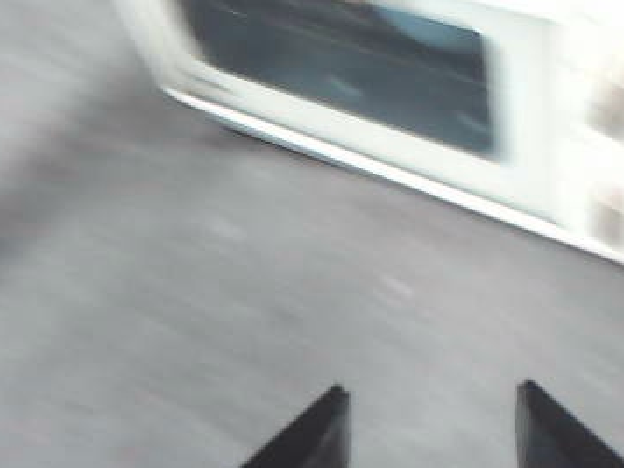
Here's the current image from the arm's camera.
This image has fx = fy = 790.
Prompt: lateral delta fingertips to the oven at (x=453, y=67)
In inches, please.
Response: Right by 0.4in.

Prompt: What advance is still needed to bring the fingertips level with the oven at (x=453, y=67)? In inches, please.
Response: 11.1in.

